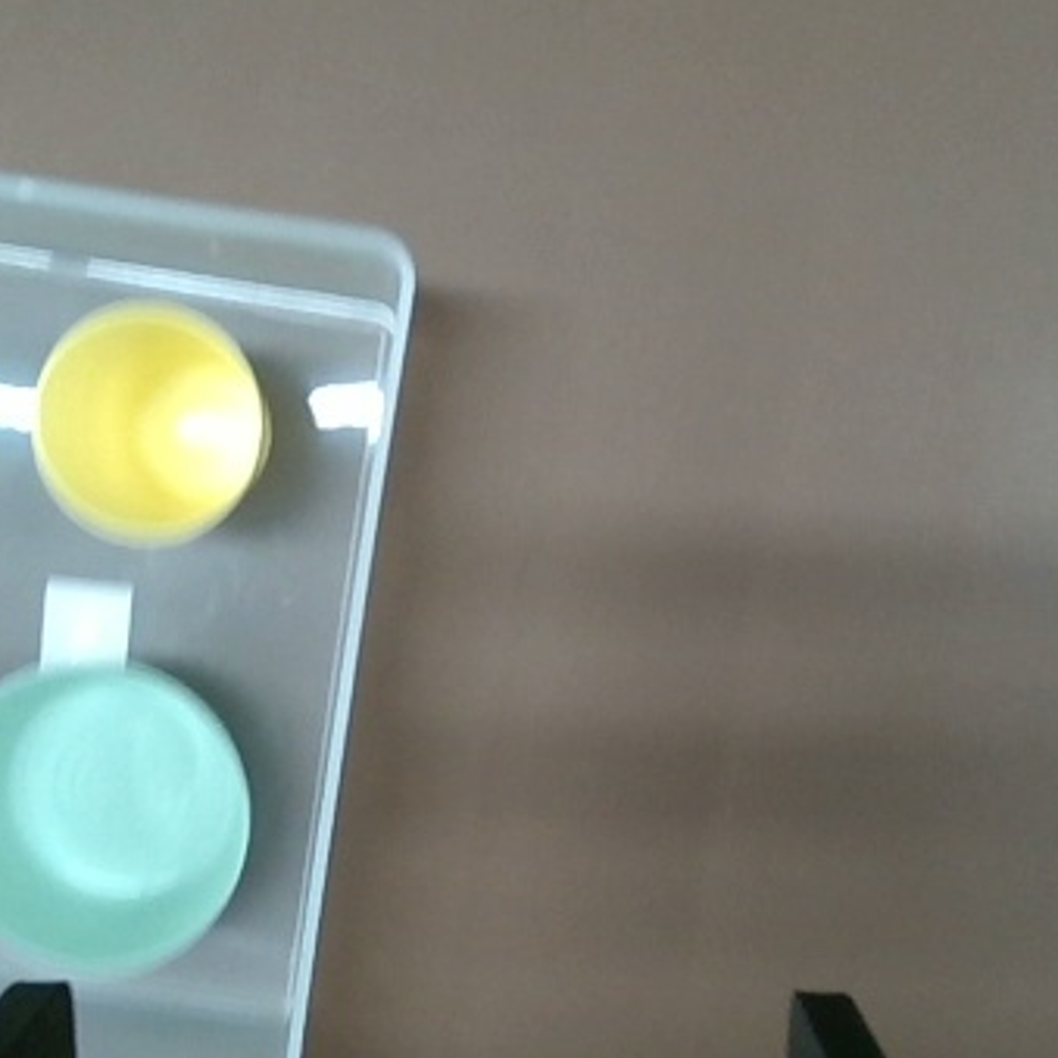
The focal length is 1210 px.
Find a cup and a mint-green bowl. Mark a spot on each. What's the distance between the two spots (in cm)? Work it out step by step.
Cup: at (151, 413), depth ~ 46.5 cm
Mint-green bowl: at (88, 788), depth ~ 50.0 cm
Difference in the image plane ~ 15.4 cm
Depth difference = 50.0 - 46.5 = 3.5 cm
Straight-line distance = sqrt(difference in the image plane**2 + depth difference**2) = sqrt(15.4**2 + 3.5**2) = 15.8 cm
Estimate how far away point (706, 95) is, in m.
0.48
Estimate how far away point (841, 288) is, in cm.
49.1
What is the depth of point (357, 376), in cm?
49.0
